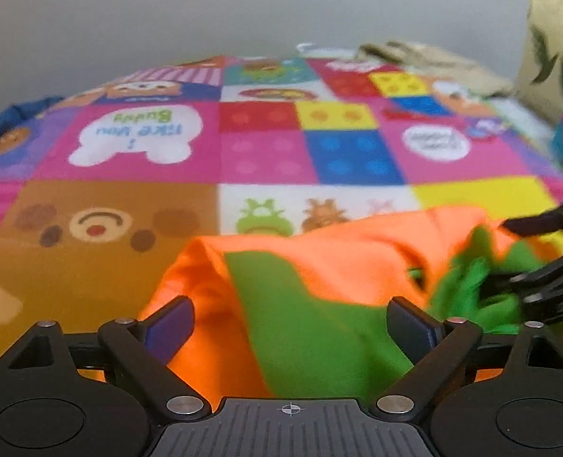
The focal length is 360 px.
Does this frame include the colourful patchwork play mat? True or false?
true
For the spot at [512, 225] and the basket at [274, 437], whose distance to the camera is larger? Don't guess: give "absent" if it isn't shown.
absent
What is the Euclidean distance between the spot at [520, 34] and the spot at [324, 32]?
about 0.899m
